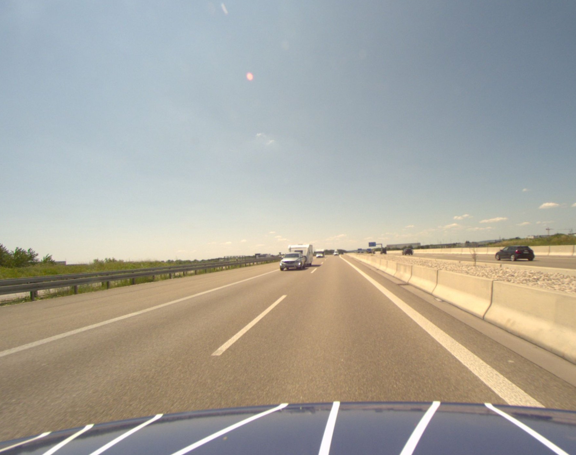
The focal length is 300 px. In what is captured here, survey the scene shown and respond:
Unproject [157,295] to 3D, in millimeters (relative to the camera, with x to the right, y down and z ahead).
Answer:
(-5531, 3047, 13842)

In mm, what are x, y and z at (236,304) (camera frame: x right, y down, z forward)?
(-1651, 2612, 10183)

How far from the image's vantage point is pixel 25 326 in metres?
8.86

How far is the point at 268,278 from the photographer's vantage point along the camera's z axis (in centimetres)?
2019

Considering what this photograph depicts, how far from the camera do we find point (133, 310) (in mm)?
10321

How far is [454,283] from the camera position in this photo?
727cm

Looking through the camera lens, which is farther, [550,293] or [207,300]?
[207,300]

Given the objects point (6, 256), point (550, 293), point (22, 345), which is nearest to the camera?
point (550, 293)

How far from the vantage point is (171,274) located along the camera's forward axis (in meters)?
23.6

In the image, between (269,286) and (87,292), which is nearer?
(269,286)

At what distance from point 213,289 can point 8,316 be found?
661 cm

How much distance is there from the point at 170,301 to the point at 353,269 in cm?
1534

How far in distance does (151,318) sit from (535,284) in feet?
32.0

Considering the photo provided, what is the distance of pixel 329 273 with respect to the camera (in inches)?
853

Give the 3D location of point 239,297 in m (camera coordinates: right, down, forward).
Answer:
(-1.75, 2.72, 11.59)

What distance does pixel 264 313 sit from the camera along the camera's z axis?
27.3 ft

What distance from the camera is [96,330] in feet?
24.9

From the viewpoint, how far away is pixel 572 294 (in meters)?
4.59

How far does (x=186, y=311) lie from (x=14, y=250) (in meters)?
104

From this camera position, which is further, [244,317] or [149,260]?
[149,260]

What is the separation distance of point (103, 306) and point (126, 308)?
1.58m

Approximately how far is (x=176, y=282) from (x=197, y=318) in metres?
13.1

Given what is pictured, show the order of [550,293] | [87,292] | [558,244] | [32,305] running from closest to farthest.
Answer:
[550,293] < [32,305] < [87,292] < [558,244]
